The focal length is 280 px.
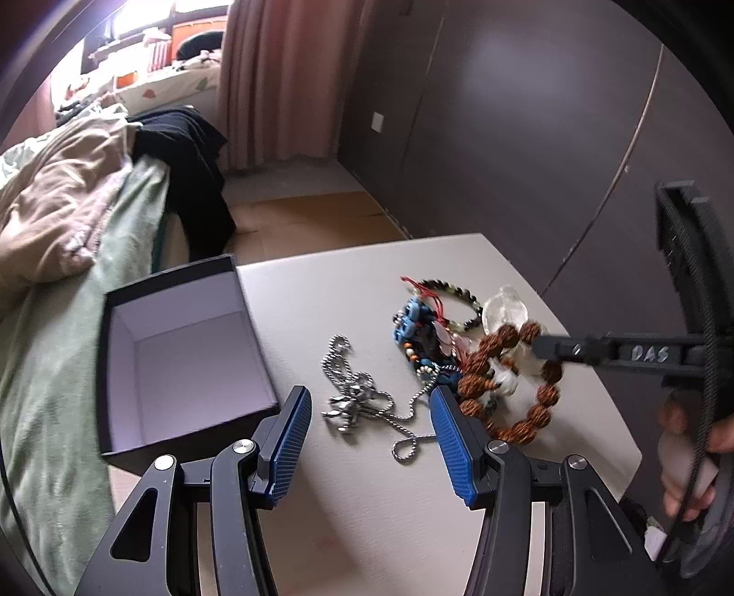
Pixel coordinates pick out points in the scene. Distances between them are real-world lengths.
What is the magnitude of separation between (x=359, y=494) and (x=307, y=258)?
21.2 centimetres

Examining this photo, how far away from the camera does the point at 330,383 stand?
19.4cm

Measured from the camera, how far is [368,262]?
11.01 inches

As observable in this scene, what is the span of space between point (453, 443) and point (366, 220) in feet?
3.782

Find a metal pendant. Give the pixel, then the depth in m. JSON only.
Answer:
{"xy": [363, 404], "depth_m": 0.185}

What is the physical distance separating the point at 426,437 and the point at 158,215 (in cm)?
53.0

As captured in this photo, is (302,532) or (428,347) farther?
(428,347)

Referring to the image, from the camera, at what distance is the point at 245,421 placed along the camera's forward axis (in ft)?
0.404

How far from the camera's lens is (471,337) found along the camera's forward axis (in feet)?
0.794

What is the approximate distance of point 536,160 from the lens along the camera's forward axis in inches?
20.68

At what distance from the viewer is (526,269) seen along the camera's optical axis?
2.152ft

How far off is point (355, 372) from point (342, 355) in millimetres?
17

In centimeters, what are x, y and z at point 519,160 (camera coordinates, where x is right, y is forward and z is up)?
(38.7, 56.8, 40.9)

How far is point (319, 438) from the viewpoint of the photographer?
16.7 centimetres

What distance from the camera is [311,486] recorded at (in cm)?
14.6

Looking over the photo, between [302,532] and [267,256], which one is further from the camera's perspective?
[267,256]

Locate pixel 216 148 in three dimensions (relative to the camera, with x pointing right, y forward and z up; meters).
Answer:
(-0.586, 0.820, 0.652)

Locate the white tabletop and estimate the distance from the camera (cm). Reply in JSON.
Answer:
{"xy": [367, 518], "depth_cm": 13.8}

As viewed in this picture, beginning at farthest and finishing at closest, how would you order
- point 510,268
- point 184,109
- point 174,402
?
point 184,109 → point 510,268 → point 174,402
